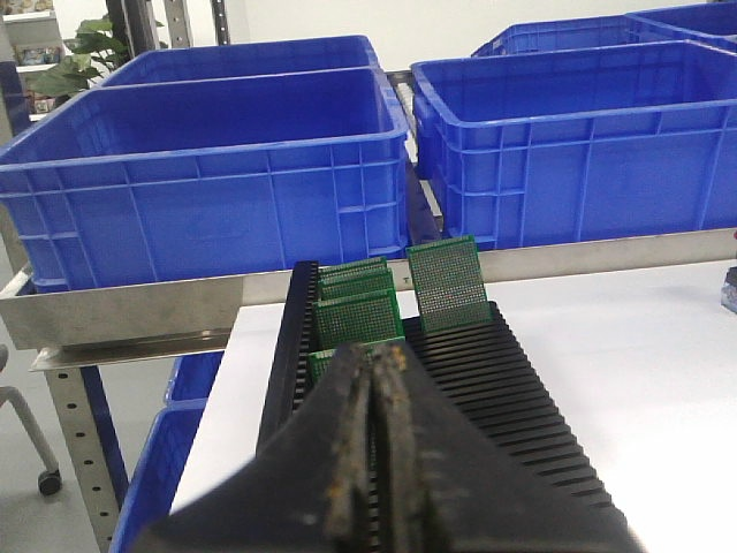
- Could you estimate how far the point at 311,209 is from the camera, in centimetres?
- About 59.0 cm
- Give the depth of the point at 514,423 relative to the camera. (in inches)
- About 14.1 in
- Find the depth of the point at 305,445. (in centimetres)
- About 7.7 cm
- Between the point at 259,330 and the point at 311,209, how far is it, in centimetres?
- About 13.5 cm
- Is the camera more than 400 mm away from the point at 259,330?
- Yes
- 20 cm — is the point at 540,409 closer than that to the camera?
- No
